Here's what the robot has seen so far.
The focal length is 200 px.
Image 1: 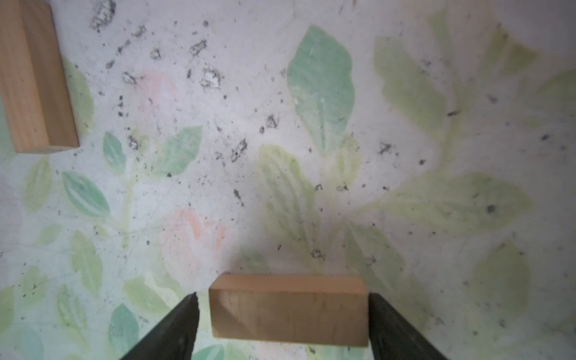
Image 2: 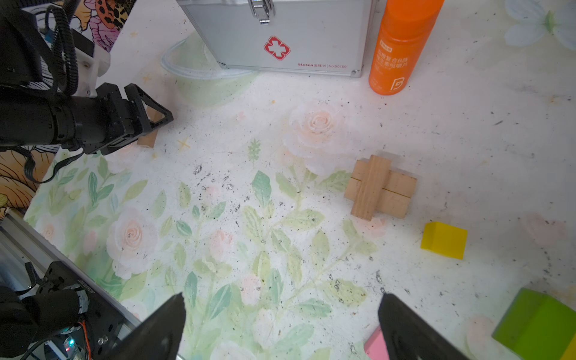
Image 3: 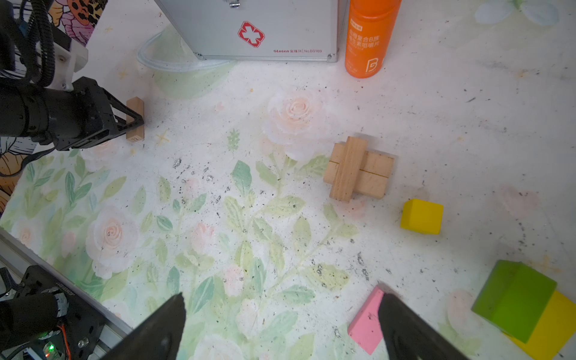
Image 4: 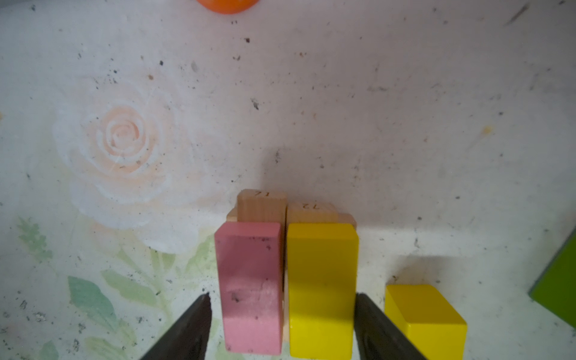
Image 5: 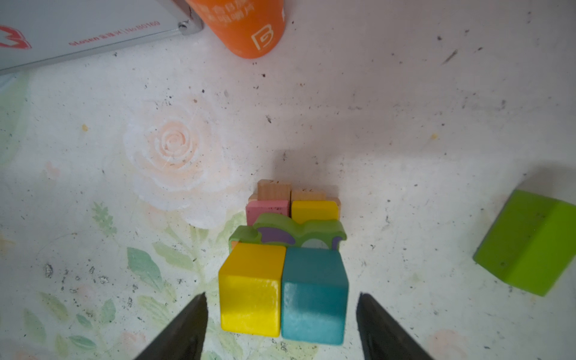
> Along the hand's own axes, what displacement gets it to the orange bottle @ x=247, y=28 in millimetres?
18 left; 113 up; 78 forward
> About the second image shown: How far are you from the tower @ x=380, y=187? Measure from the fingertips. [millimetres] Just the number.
198
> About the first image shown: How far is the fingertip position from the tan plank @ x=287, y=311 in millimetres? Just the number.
4
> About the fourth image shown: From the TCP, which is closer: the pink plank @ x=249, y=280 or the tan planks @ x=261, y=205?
pink plank
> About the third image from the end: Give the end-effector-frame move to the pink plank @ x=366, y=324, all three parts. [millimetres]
96 right; 137 down; 75 forward
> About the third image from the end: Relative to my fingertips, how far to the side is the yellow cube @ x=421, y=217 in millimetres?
152 right
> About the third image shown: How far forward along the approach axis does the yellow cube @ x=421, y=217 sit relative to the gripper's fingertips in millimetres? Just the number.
119
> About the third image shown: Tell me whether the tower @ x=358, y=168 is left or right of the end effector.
right
